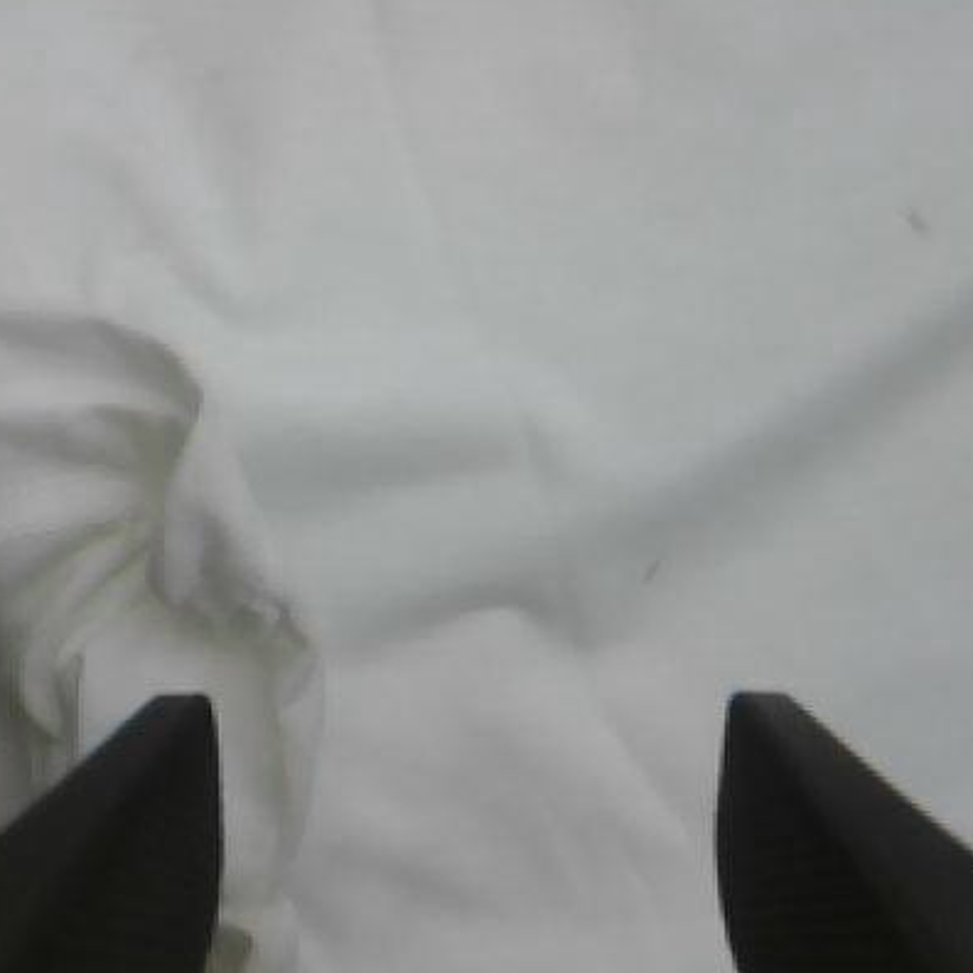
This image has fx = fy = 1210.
Prompt: Wrist camera view: which way, up or down, to aim the gripper at the cloth at [460, 355]?
Response: Up.

Prompt: From the tips of the fingers, how far forward along the approach axis is the cloth at [460, 355]? (in cm) Roughly is fine. Don't use digits.
Response: Ten centimetres.

